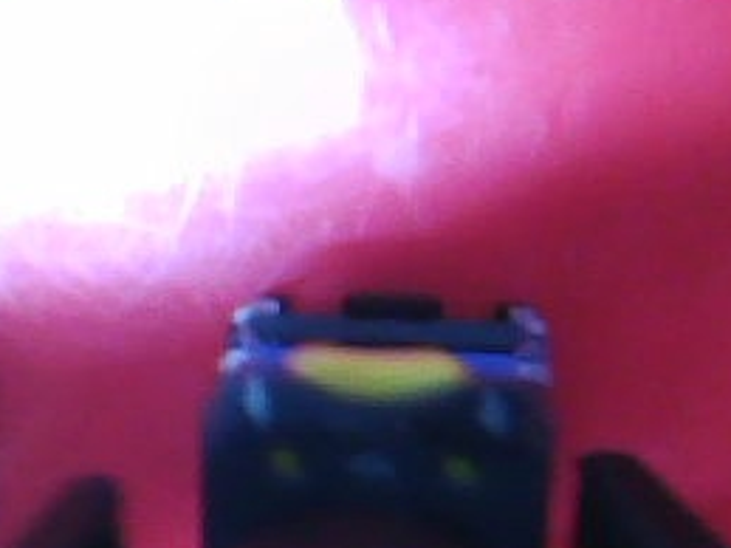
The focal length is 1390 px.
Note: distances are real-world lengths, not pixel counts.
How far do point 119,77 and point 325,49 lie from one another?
0.071ft

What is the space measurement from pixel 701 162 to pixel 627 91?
0.034ft

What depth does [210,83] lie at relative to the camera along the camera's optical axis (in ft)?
0.463

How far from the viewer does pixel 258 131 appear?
142 mm

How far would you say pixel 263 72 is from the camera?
0.461ft

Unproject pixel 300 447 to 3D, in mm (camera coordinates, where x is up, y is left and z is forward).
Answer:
(-13, 5, 109)

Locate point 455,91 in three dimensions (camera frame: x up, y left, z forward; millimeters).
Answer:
(18, -9, 140)

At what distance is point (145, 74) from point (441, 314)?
0.039 metres

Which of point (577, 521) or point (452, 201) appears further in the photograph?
point (452, 201)

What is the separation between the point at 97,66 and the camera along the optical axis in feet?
0.463

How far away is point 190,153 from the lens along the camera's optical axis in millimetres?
143

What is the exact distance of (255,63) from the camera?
0.460 feet

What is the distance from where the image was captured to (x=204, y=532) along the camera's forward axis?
0.365ft

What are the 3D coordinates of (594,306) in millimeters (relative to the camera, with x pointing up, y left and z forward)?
(-3, -24, 145)

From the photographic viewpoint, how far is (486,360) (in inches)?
4.54

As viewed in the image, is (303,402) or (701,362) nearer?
(303,402)

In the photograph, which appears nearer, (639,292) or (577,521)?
(577,521)

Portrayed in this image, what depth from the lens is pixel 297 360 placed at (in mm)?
109

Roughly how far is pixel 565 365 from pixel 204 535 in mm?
50

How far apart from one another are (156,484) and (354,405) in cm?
5.2
